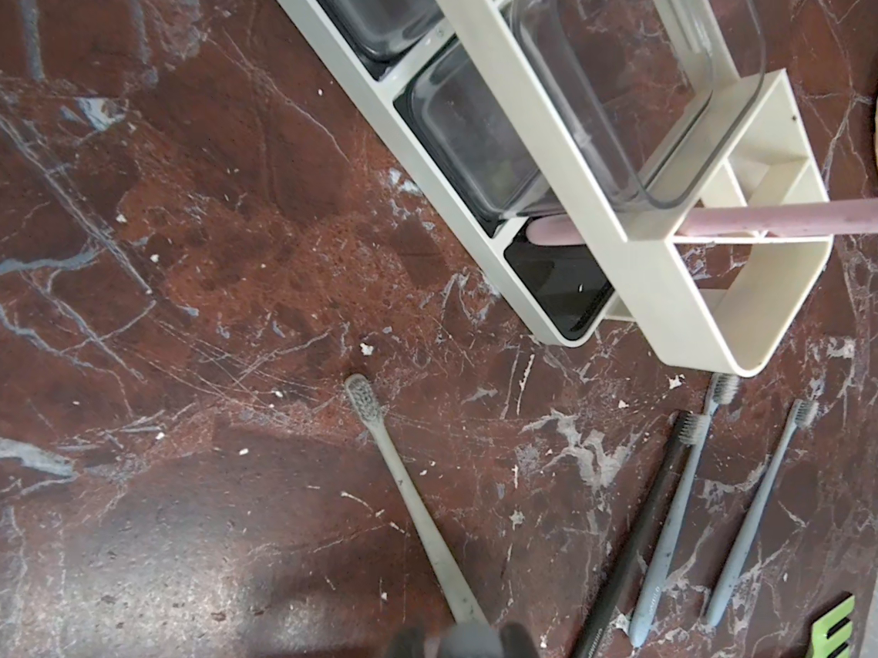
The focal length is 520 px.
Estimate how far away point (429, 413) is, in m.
0.255
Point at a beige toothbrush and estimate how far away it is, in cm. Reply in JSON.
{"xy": [358, 387], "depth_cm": 22.4}
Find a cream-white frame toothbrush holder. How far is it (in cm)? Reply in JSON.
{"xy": [708, 330], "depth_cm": 17.8}
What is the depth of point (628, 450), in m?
0.333
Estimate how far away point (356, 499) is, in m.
0.239
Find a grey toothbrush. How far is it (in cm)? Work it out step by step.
Pixel: (805, 410)
Edge pixels: (703, 630), (808, 400)
Apparent size = √((808 - 703)² + (630 - 400)²) = 253 px
Physical size ≈ 19.2 cm
Depth = focal length × physical size / apparent size = 520 × 19.2 / 253 = 39.5 cm
